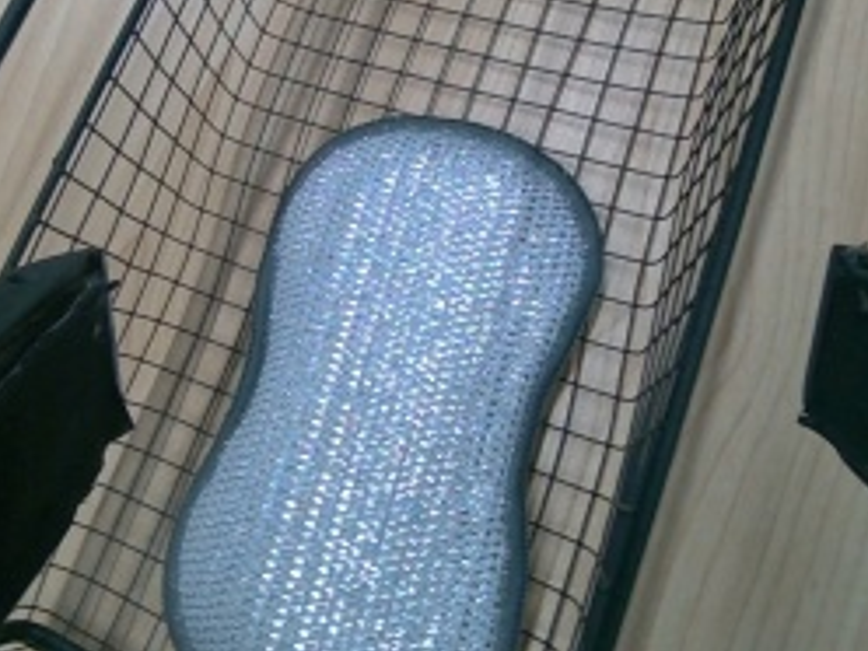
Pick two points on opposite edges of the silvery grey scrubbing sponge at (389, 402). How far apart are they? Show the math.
Real span ≈ 8.2 cm
Edge pixels: (247, 370), (537, 437)
Span in the image = √((537 - 247)² + (437 - 370)²) = 298 px
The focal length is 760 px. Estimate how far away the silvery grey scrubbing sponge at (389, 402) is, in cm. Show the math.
Depth = focal length × real span / span in the image = 760 × 8.2 / 298 = 20.9 cm
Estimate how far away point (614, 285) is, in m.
0.222
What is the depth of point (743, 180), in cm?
13.8
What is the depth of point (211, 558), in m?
0.200
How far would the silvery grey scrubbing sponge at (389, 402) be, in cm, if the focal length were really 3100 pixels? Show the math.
Depth = focal length × real span / span in the image = 3100 × 8.2 / 298 = 85.3 cm
